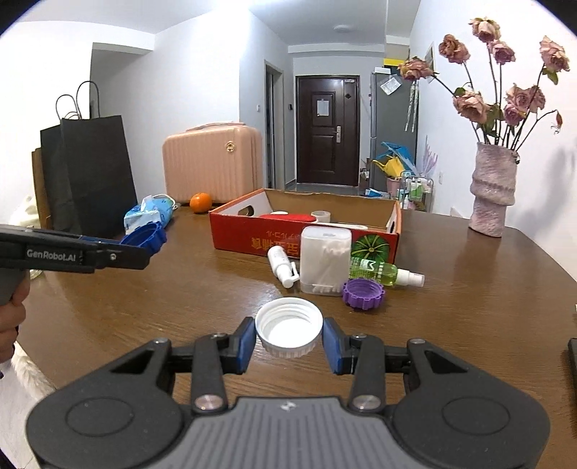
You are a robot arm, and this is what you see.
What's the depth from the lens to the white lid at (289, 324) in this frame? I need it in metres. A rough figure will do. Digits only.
0.14
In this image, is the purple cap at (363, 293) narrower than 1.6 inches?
no
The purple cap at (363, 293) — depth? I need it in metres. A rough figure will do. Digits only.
0.32
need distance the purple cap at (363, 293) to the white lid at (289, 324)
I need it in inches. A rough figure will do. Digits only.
8
